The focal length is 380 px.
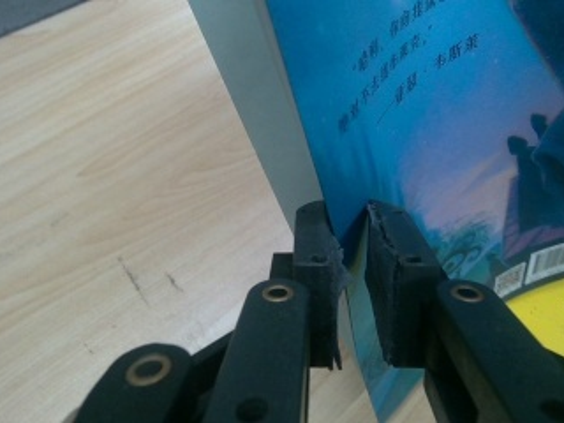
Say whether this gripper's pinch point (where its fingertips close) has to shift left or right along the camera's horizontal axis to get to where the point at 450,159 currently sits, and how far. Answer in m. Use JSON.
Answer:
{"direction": "right", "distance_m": 0.033}

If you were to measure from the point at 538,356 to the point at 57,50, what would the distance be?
43.3 cm

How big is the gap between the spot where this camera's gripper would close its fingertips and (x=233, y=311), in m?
0.165

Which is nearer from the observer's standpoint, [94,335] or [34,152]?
[94,335]

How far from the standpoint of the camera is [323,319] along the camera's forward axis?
7.6 cm

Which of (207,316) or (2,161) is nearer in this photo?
(207,316)

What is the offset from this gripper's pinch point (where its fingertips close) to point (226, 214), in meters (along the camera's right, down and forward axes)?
(-0.059, -0.004, 0.178)

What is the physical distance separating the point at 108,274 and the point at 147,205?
0.184 ft

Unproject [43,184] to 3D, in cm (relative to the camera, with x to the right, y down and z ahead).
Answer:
(-18.1, -2.1, 30.1)

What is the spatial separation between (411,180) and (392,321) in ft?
0.152

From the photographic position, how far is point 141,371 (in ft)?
0.194

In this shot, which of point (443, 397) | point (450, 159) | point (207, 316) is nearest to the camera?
point (443, 397)

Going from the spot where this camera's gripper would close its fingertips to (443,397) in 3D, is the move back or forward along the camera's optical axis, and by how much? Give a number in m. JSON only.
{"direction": "back", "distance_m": 0.049}

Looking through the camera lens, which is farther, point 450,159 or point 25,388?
point 25,388

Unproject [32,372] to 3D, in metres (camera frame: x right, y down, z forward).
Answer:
(-0.152, 0.099, 0.242)

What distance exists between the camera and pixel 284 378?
0.053 m

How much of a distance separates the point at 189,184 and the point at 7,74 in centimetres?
20.3

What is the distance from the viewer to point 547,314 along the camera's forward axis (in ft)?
0.780

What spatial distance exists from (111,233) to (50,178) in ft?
0.236

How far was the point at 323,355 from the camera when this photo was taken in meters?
0.077

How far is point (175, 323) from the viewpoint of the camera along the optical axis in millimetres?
254

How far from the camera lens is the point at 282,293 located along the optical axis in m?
0.073

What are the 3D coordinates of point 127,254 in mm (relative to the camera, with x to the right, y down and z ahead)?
(-108, 30, 276)

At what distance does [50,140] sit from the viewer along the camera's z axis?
31.9 centimetres

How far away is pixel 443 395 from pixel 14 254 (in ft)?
0.989

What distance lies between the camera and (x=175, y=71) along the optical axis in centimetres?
35.3

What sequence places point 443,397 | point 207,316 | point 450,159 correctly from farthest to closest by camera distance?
1. point 207,316
2. point 450,159
3. point 443,397
